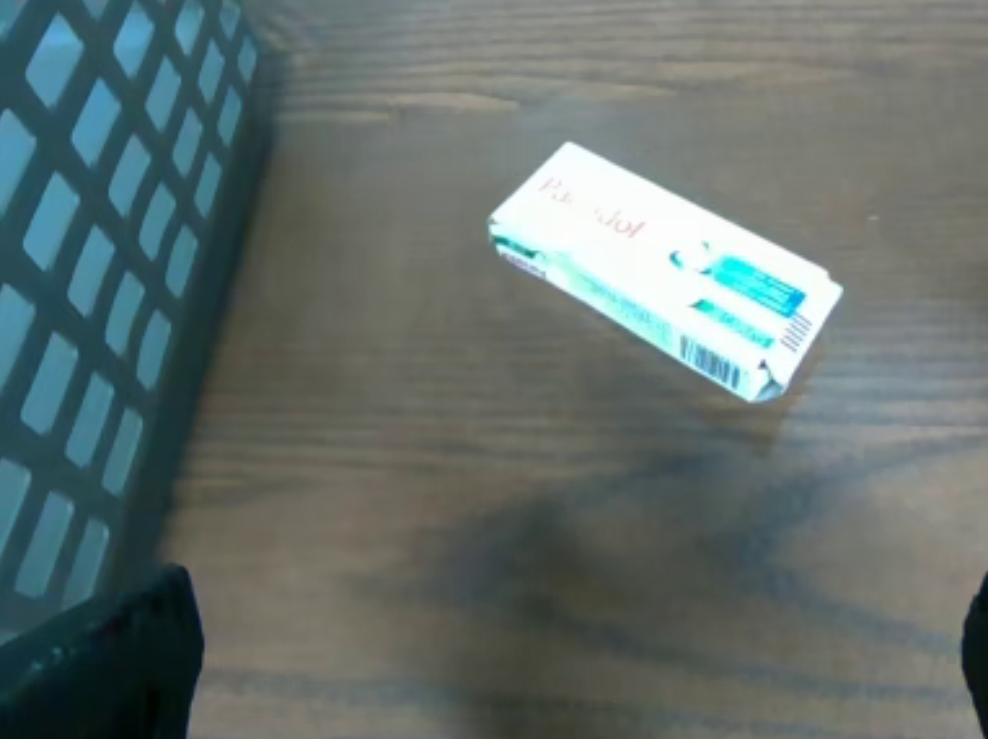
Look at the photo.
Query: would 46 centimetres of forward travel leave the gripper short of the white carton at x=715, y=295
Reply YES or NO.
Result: NO
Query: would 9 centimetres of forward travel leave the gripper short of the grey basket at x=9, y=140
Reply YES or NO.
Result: YES
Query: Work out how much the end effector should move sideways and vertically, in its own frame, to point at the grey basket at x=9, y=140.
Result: left: 14.1 centimetres, then up: 2.1 centimetres
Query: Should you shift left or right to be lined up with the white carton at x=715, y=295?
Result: right
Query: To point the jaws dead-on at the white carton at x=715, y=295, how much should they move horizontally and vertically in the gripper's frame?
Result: right: 4.7 centimetres, then down: 5.4 centimetres
